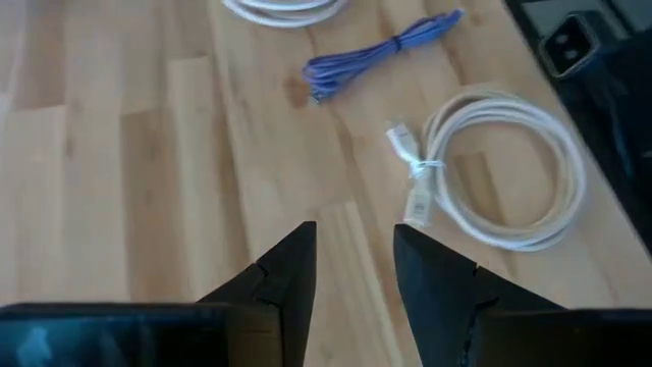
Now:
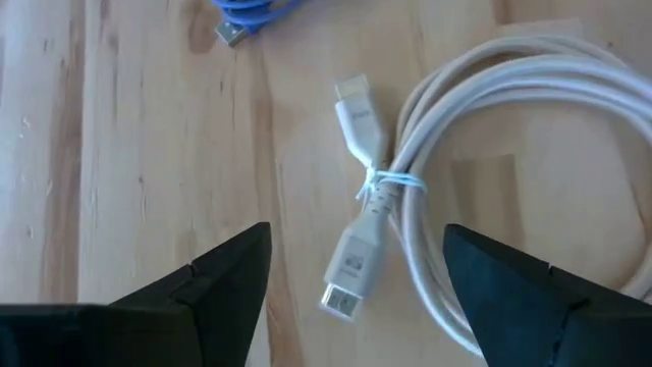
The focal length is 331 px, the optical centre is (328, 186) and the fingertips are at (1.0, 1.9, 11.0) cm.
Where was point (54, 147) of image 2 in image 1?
[217, 171]
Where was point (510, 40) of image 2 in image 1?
[469, 93]
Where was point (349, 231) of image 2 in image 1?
[414, 192]
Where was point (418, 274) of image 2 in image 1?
[454, 210]
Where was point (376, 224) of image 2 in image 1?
[428, 186]
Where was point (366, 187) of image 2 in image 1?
[415, 170]
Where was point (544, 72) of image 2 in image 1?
[491, 107]
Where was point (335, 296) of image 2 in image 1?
[413, 224]
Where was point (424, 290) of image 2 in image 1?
[461, 218]
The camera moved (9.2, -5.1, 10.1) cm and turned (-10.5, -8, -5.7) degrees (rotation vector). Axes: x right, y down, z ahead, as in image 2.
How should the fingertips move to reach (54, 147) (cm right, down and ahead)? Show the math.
Same point in image 1: (217, 171)
Lens distortion: small
With the camera's turn undone = (217, 171) rotated by (10.5, 8, 5.7) degrees = (269, 102)
Disparity in x = 269 − 54 = 215 px
Pixels from centre = 269 − 328 = -59 px
Depth = (focal length × move right − pixels from centre × move ahead) / disparity = (331 × 9.2 − (-59) × 10.1) / 215 = (3045.2 − (-595.9)) / 215 = 3641.1 / 215 = 16.9 cm
Right of the camera ≈ -14.2 cm
Down from the camera ≈ -2.0 cm
From the fingertips = (right, down, depth) − fingertips = (-14.2, -2.0, 16.9) − (1.0, 1.9, 11.0) = (-15.2, -3.9, 5.9) cm
Between the fingers? no
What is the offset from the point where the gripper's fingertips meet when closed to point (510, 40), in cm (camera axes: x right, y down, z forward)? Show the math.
Same point in image 1: (469, 93)
Lens distortion: small
With the camera's turn undone = (469, 93) rotated by (10.5, 8, 5.7) degrees = (554, 32)
Disparity in x = 554 − 510 = 44 px
Pixels from centre = 554 − 328 = 226 px
Depth = (focal length × move right − pixels from centre × move ahead) / disparity = (331 × 9.2 − 226 × 10.1) / 44 = (3045.2 − 2282.6) / 44 = 762.6 / 44 = 17.3 cm
Right of the camera ≈ 9.7 cm
Down from the camera ≈ -7.7 cm
From the fingertips = (right, down, depth) − fingertips = (9.7, -7.7, 17.3) − (1.0, 1.9, 11.0) = (8.7, -9.6, 6.3) cm
Between the fingers? no
